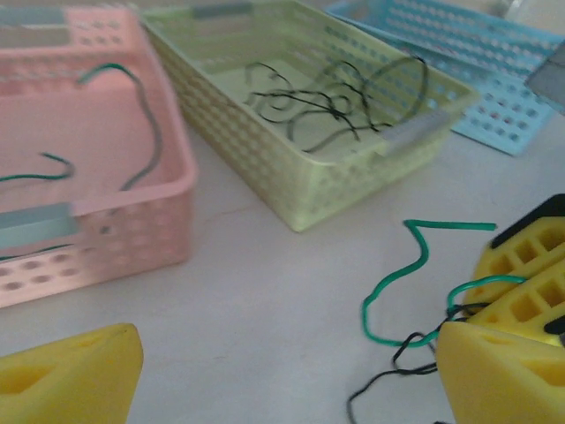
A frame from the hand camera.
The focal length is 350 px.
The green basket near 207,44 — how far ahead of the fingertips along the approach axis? 39.2cm more.
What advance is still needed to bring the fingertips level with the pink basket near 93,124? Estimated 27.8cm.
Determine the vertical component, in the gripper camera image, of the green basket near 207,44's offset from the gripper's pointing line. You need 7.3cm up.
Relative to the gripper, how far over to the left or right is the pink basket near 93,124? Maybe 19.4cm to the left.
